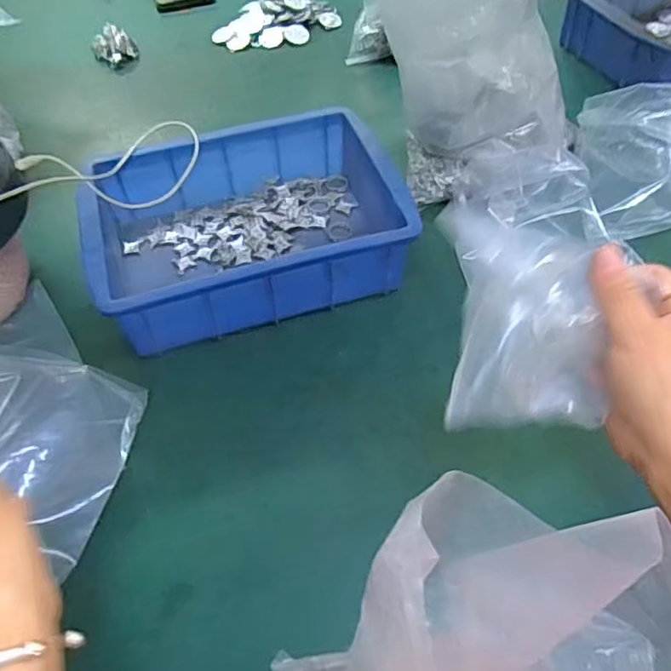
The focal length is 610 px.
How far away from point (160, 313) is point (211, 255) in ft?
0.35

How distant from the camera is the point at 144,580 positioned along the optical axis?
0.37m

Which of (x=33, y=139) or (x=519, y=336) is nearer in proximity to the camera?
(x=519, y=336)

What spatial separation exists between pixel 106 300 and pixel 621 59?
596 mm

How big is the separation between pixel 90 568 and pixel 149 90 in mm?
554

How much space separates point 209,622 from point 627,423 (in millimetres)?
262

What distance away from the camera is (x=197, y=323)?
460 mm

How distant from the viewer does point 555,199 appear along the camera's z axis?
1.724 ft

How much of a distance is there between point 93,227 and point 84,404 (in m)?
0.14

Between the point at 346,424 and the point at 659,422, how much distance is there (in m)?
0.21

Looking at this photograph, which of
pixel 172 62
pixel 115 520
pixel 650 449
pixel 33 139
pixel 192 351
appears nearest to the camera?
pixel 650 449

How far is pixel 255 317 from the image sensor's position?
1.546 feet

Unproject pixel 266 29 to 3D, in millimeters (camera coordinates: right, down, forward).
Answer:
(-85, -381, 755)

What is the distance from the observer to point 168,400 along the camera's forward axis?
1.435 feet

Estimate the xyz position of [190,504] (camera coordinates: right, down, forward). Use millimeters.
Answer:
(-96, 111, 400)

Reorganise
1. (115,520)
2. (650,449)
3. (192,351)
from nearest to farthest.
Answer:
1. (650,449)
2. (115,520)
3. (192,351)

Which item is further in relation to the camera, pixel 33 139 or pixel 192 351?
pixel 33 139

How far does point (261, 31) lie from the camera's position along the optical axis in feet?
2.47

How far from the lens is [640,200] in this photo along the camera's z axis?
543 millimetres

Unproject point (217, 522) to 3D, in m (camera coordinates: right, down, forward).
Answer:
(-0.077, 0.122, 0.395)

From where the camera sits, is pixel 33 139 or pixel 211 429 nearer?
pixel 211 429

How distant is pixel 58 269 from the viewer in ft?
1.68

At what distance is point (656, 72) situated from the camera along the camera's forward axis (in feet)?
2.06
